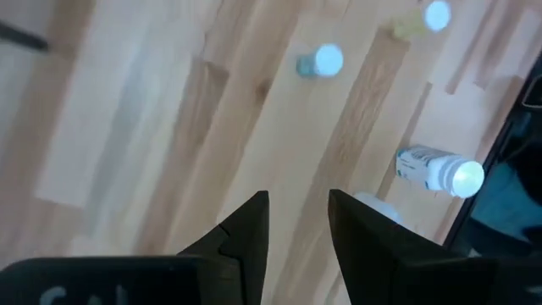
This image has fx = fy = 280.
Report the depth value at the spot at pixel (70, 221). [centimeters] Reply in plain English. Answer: The estimated depth of the spot at pixel (70, 221) from the camera is 27 centimetres.
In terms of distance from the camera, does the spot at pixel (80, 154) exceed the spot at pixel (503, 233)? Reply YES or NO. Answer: NO
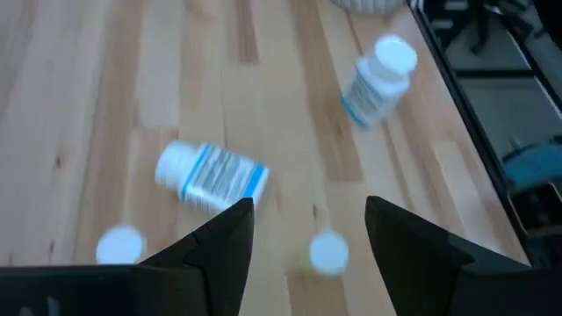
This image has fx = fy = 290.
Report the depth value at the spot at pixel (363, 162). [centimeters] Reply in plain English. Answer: The estimated depth of the spot at pixel (363, 162) from the camera is 29 centimetres.
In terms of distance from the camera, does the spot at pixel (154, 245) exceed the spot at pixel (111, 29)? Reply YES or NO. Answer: NO
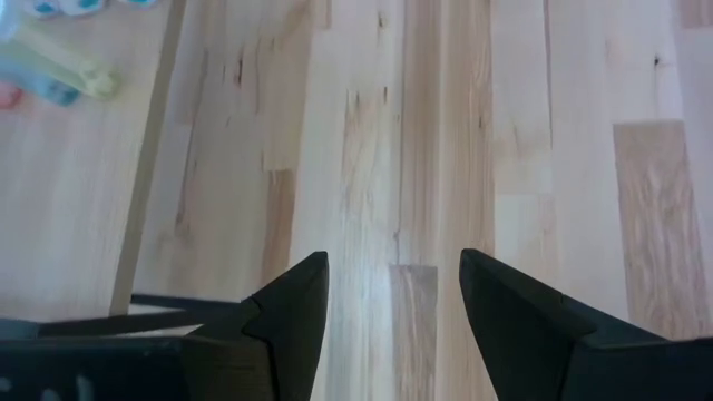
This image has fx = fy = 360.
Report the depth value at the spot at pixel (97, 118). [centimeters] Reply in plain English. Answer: The estimated depth of the spot at pixel (97, 118) from the camera is 22 centimetres.
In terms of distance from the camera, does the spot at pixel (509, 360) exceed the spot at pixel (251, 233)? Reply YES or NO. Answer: NO
